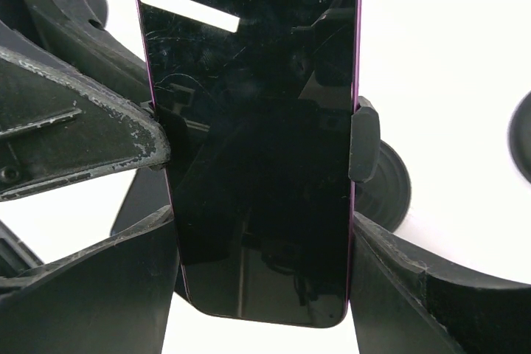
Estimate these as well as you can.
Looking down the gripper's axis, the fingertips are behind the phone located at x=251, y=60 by 1.0 cm.
